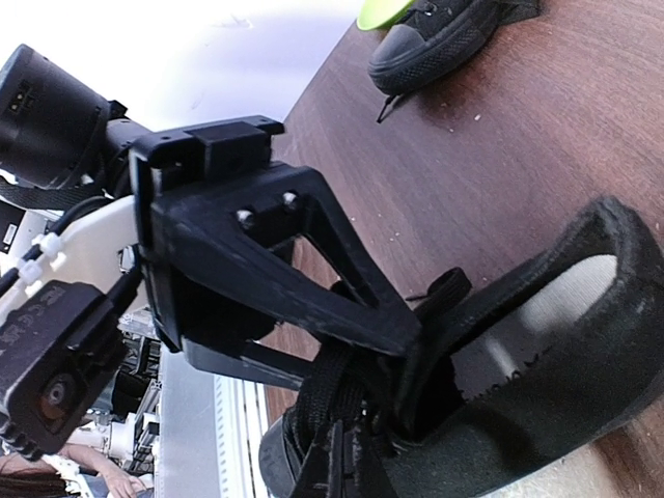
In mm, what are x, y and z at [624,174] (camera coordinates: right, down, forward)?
(125, -31, 116)

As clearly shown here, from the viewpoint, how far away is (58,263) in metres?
0.09

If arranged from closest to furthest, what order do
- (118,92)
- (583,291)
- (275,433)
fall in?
(583,291)
(275,433)
(118,92)

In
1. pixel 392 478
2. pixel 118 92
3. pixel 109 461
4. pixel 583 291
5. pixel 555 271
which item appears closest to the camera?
pixel 555 271

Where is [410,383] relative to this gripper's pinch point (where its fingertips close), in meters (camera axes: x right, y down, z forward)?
(0.021, -0.012, 0.011)

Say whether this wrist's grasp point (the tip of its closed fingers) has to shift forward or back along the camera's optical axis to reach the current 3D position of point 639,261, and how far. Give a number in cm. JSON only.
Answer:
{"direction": "back", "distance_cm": 3.8}

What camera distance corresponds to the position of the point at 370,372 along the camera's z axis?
10.8 centimetres

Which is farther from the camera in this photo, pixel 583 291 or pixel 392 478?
pixel 392 478

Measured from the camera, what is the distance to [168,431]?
0.56 m

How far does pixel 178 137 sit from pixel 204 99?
20.62 inches

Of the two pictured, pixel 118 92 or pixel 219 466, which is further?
pixel 118 92

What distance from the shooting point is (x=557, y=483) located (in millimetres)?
98

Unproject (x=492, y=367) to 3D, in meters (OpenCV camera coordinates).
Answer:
(0.060, 0.047, 0.122)

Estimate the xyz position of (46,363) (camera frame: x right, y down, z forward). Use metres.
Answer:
(-0.076, 0.030, 0.066)

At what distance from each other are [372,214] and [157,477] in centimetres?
72.6

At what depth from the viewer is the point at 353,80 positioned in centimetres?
37.7

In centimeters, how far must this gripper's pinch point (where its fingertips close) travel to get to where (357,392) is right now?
1.5

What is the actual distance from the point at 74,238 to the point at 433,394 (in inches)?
5.47

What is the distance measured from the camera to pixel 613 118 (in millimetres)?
124

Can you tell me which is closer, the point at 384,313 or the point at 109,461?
the point at 384,313

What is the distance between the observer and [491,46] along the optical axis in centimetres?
20.8

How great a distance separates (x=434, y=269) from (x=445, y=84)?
144 millimetres

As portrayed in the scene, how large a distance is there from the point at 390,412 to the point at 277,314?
47mm

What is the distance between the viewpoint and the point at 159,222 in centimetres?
10.0

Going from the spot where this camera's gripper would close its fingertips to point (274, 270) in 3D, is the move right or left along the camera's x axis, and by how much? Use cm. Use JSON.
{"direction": "left", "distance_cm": 1.9}

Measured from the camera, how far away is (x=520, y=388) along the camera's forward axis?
85mm

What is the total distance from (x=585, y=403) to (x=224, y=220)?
0.12 m
